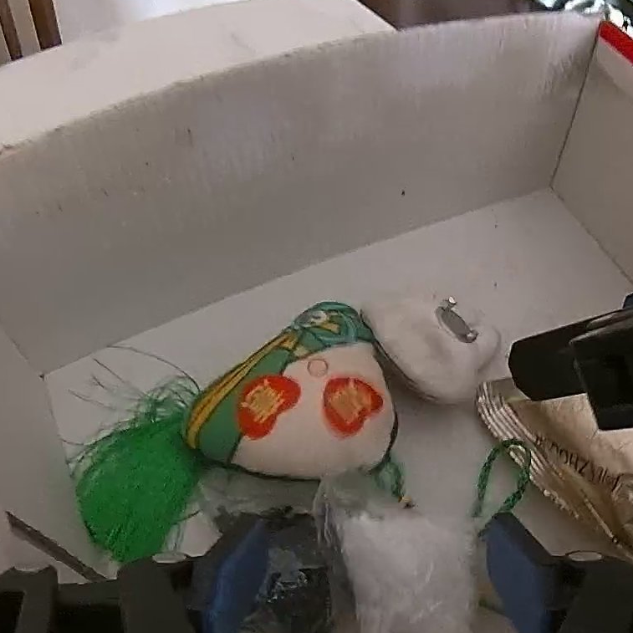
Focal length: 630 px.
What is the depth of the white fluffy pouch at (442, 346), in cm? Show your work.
Real size ≈ 4.5 cm
Endpoints: (400, 300), (479, 387)
Apparent size = √((479 - 400)² + (387 - 300)²) = 118 px
Depth = focal length × real size / apparent size = 630 × 4.5 / 118 = 24.0 cm
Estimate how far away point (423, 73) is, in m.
0.225
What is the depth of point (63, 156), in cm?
17.8
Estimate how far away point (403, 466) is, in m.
0.237
